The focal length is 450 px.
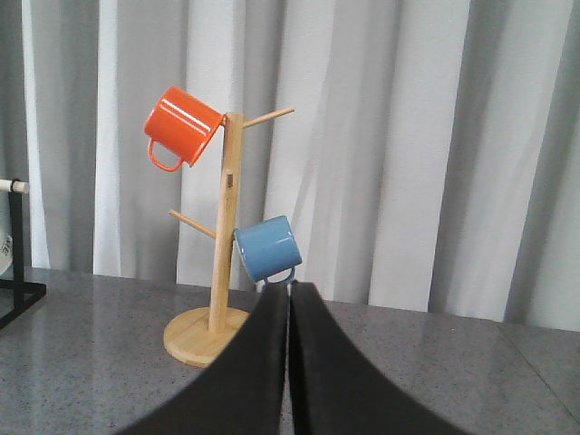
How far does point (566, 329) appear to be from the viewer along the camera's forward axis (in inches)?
28.27

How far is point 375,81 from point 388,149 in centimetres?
10.2

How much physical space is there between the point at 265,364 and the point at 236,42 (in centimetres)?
59.7

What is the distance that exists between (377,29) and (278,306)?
61.8 cm

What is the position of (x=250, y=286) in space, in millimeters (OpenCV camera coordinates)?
(-60, 132, 737)

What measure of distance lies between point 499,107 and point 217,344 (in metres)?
0.50

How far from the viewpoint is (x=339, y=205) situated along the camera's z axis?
69.2cm

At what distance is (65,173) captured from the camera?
711 mm

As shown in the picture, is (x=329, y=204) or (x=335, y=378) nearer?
(x=335, y=378)

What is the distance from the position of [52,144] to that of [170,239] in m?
0.23

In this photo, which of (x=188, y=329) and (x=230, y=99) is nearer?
(x=188, y=329)

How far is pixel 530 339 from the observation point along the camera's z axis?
66.9 centimetres

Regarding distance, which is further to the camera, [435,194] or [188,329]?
[435,194]

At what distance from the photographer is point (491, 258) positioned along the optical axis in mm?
688

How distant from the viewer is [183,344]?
0.55 m

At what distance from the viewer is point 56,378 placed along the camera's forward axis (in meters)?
0.48

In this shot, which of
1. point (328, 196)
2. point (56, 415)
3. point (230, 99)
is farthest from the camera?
point (328, 196)

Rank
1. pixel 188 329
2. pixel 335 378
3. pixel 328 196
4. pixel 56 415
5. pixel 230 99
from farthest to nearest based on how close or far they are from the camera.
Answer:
1. pixel 328 196
2. pixel 230 99
3. pixel 188 329
4. pixel 56 415
5. pixel 335 378

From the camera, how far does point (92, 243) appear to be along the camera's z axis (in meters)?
0.75

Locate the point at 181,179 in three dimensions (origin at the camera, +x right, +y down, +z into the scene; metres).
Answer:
(-0.165, -0.042, 0.700)

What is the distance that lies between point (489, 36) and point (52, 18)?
61.7 centimetres

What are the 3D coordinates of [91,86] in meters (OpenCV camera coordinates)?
(-0.297, -0.184, 0.686)

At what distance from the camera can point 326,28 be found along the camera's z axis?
1.990ft
